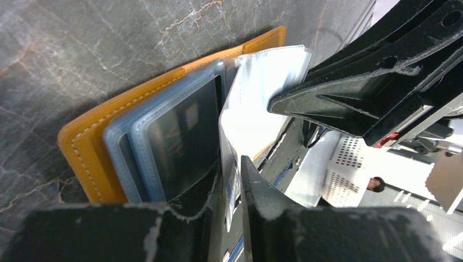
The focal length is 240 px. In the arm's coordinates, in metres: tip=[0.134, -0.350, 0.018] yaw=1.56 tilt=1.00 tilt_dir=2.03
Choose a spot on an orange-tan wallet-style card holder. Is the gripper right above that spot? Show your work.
Orange-tan wallet-style card holder: at (81, 143)
Where the gripper would land: (215, 154)
Gap right in the picture ≈ -0.076 m
Gap up in the picture ≈ 0.048 m
Picture right, in the arm's axes = (cos(yaw), sin(yaw)) = (cos(1.56), sin(1.56)) = (0.011, 1.000)
Picture up, in the arm's axes = (-sin(yaw), cos(yaw)) = (-1.000, 0.011)
Move = gap right × picture right + gap up × picture up = -0.076 × (0.011, 1.000) + 0.048 × (-1.000, 0.011) = (-0.049, -0.075) m
Goal = tip + move = (0.134, -0.350) + (-0.049, -0.075) = (0.085, -0.425) m
Length of the move = √((-0.049)² + (-0.075)²) = 0.090 m
Lined up (within 0.02 m)? 0.090 ≥ 0.02, so no
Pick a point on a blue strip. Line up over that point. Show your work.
Blue strip: at (237, 250)
Where the gripper would land: (215, 154)
Gap right in the picture ≈ 0.034 m
Gap up in the picture ≈ -0.146 m
Picture right, in the arm's axes = (cos(yaw), sin(yaw)) = (cos(1.56), sin(1.56)) = (0.011, 1.000)
Picture up, in the arm's axes = (-sin(yaw), cos(yaw)) = (-1.000, 0.011)
Move = gap right × picture right + gap up × picture up = 0.034 × (0.011, 1.000) + (-0.146) × (-1.000, 0.011) = (0.146, 0.032) m
Goal = tip + move = (0.134, -0.350) + (0.146, 0.032) = (0.280, -0.318) m
Length of the move = √(0.146² + 0.032²) = 0.149 m
Lined up to begin with (within 0.02 m)? 0.149 ≥ 0.02, so no
